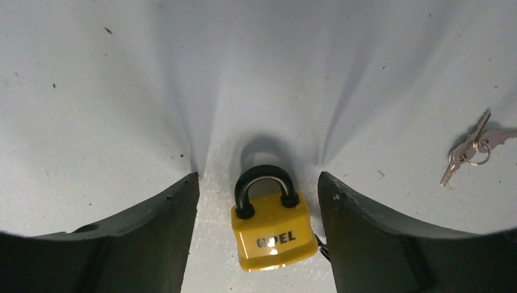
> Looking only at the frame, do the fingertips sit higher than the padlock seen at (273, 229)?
yes
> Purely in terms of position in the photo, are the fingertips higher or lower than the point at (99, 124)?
lower
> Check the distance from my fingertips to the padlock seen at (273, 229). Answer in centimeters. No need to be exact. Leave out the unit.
3
